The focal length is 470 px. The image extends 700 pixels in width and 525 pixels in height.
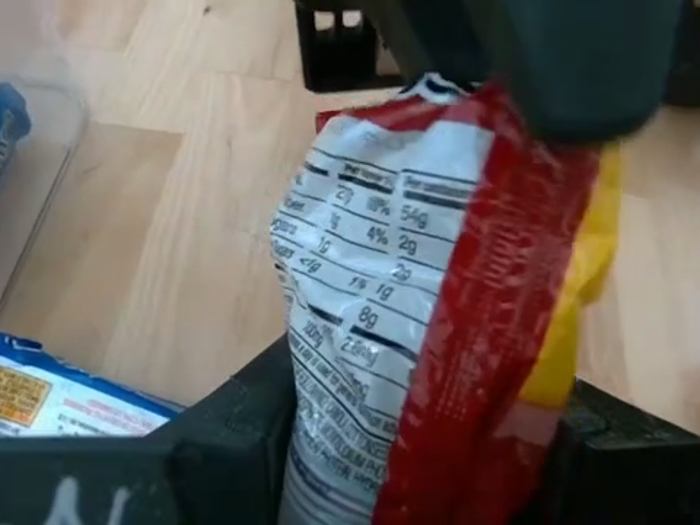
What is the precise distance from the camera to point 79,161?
22.3cm

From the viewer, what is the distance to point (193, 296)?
19.6cm

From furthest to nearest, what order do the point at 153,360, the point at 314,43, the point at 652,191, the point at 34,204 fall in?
the point at 652,191
the point at 34,204
the point at 153,360
the point at 314,43

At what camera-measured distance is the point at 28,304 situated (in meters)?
0.19

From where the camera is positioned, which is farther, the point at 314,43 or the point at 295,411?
the point at 314,43

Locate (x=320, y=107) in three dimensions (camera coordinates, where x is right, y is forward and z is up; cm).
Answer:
(-1.6, 24.8, 8.1)

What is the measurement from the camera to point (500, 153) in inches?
2.21

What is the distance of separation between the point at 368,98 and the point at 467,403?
21.6 centimetres

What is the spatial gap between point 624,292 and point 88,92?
27.9cm

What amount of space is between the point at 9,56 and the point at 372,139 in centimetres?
27.9

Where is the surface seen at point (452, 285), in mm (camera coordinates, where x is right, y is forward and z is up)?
(12, 57, -3)

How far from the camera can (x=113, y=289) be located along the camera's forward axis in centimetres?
19.5

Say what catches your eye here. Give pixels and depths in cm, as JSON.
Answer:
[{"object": "dark red-brown Maruchan noodle packet", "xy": [461, 292], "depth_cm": 5.6}]

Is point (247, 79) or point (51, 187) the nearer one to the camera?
point (51, 187)

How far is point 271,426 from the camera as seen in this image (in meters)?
0.06

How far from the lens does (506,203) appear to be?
56mm

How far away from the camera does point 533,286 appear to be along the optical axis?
0.06 metres

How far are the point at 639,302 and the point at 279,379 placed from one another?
192 millimetres
